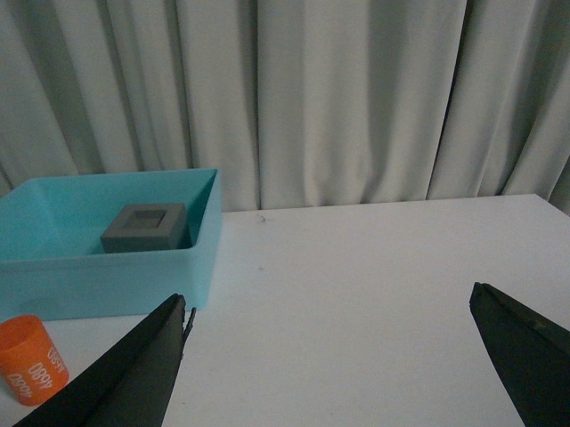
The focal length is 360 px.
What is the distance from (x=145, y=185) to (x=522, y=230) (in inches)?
25.56

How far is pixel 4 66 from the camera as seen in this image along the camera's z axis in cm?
51.0

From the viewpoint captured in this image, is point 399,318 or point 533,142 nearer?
point 399,318

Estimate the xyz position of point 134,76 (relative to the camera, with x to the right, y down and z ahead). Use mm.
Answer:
(-226, -211, 527)

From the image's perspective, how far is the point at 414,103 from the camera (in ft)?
1.893

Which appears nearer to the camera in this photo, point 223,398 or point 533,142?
point 223,398

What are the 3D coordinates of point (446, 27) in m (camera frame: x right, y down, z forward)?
(0.231, -0.275, 0.505)

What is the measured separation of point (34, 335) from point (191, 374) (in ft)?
0.510

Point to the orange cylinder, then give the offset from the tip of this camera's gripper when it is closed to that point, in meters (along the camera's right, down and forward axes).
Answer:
(31, 360), offset (-0.246, 0.112, 0.229)

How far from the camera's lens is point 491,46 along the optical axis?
1.723 ft

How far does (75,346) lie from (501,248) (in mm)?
620

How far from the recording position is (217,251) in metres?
0.574

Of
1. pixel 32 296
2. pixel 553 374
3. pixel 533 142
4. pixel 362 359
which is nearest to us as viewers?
pixel 553 374

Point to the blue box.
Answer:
[108, 268]

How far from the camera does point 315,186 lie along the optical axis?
678 mm

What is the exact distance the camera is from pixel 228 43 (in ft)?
1.717

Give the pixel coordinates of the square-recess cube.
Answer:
(144, 227)

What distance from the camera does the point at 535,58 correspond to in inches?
22.28

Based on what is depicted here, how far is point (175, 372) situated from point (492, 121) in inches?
26.09

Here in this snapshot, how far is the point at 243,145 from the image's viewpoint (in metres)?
0.617
